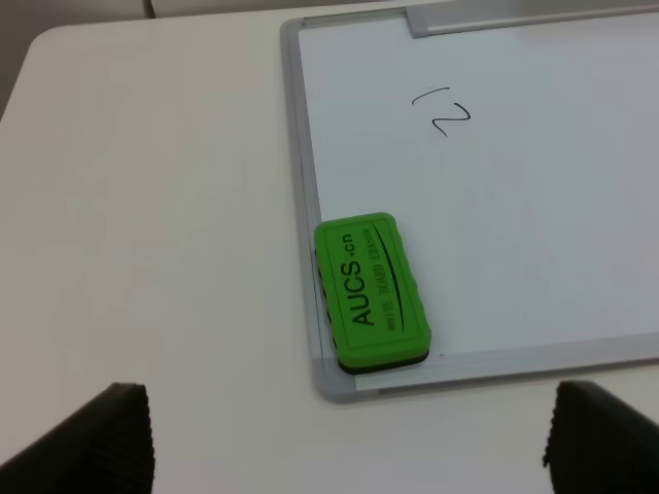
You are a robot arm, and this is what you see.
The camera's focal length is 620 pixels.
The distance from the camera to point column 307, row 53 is 0.557 m.
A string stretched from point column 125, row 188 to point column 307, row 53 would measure 0.205 m.
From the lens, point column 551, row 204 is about 0.447 m away.
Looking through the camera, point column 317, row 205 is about 0.454 m away.
